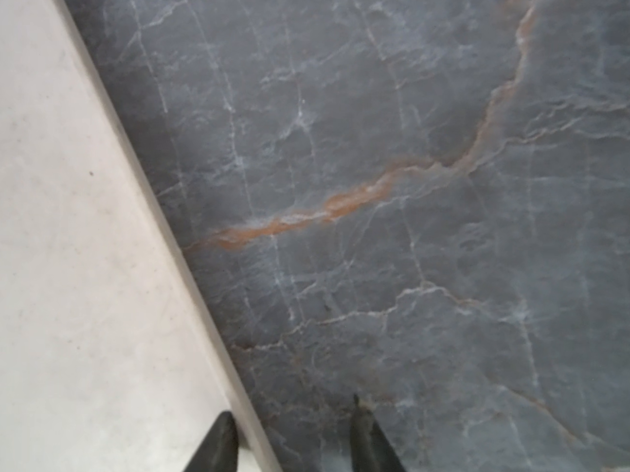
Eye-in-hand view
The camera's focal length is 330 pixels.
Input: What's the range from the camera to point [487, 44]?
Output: 93 mm.
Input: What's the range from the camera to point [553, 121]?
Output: 93 mm.
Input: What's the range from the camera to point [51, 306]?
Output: 95 mm.
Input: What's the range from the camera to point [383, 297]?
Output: 96 mm.
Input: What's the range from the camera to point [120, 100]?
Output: 96 mm.
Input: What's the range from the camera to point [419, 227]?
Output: 95 mm.
